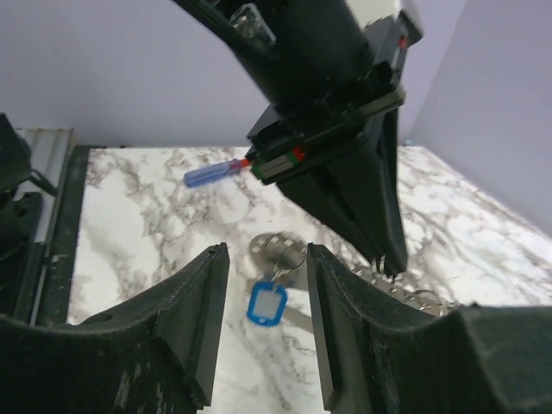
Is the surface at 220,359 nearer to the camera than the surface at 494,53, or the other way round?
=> the surface at 220,359
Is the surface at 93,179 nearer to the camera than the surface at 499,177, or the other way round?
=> the surface at 93,179
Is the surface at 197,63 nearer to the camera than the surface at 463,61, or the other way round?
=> the surface at 197,63
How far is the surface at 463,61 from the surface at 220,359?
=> about 0.745 m
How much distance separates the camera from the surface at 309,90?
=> about 0.147 m
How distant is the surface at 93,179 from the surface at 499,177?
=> about 0.722 m
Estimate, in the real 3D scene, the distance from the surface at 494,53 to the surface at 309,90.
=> about 0.684 m
